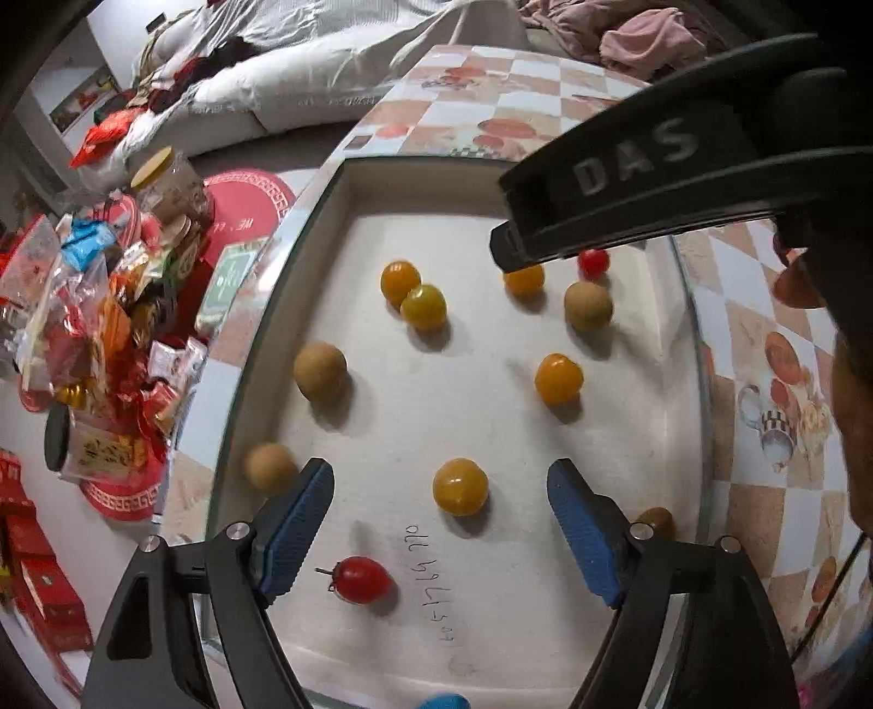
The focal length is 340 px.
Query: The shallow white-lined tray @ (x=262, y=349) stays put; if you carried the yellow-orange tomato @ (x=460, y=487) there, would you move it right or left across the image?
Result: Left.
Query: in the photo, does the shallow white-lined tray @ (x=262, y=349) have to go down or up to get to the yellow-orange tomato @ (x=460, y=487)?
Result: Down.
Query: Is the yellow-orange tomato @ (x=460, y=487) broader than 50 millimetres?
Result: No.
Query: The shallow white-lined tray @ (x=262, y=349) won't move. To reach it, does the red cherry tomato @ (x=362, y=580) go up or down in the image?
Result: Up.
